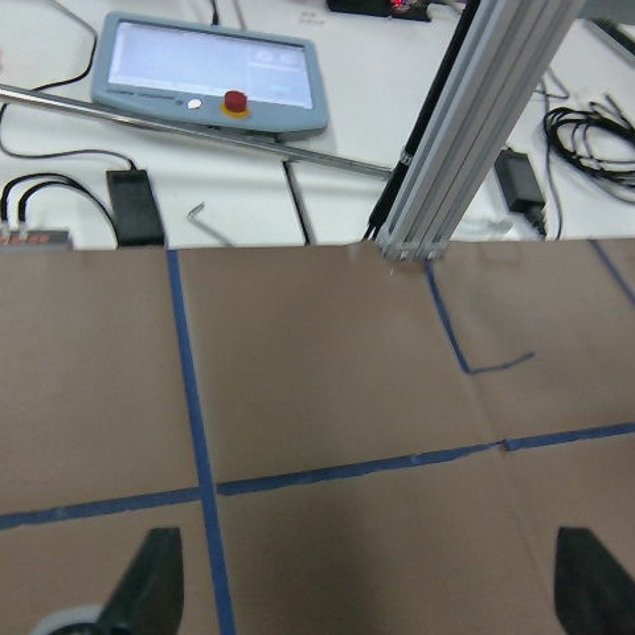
In the wrist camera image, what side-to-side and up-down translation aligns the tool tip with the aluminium post near (455, 131)? (Unit: mm)
=> 86 mm right, then 168 mm up.
remaining gripper advance to the aluminium post near (455, 131)? (Unit: mm)
=> Approx. 344 mm.
